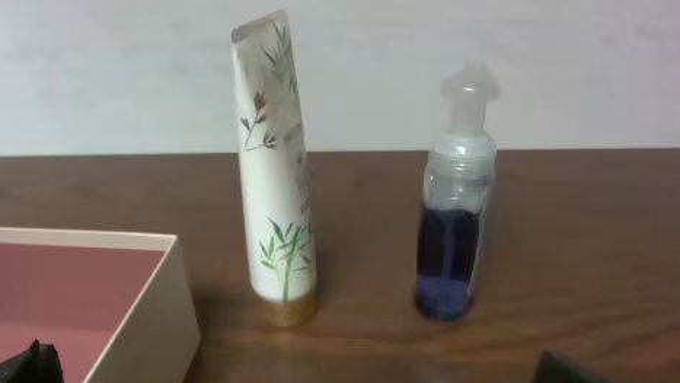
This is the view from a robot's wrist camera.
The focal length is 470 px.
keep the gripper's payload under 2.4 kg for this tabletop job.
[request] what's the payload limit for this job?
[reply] under 2.4 kg
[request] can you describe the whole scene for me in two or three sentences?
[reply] a brown wood-grain surface sits in front of a plain pale wall, with a white leaf-patterned tube standing on its gold-coloured cap and a clear pump bottle partly filled with dark purple-blue liquid to its right. at the lower left is part of an open box with a pinkish inside and pale sides. dark bits that look like gripper tips poke in at the bottom edge.
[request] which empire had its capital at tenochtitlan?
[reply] the aztec empire had its capital at tenochtitlan.
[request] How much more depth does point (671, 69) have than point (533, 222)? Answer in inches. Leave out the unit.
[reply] 3.7
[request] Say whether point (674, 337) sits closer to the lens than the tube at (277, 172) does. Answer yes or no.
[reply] no
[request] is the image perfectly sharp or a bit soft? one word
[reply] soft
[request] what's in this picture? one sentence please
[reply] a white tube with a leafy plant design and a clear pump bottle of dark purple-blue liquid stand on a brown wood-look surface, with part of an open box at the left.
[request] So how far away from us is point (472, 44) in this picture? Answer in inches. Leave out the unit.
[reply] 21.7
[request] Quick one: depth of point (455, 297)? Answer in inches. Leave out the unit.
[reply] 13.3
